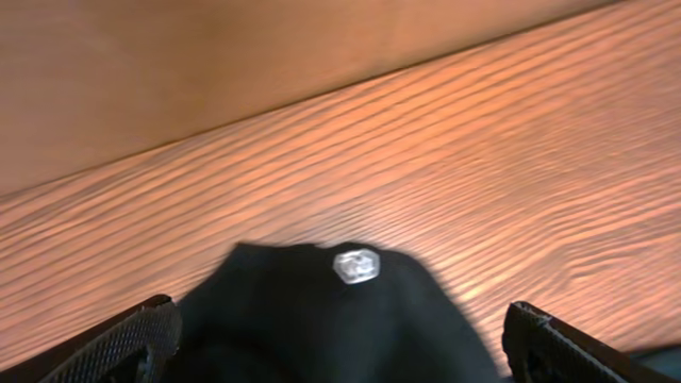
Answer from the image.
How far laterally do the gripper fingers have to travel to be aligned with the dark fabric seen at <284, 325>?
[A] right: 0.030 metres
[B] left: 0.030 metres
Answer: B
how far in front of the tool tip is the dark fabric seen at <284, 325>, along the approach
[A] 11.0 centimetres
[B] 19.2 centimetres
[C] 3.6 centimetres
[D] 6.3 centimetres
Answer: D
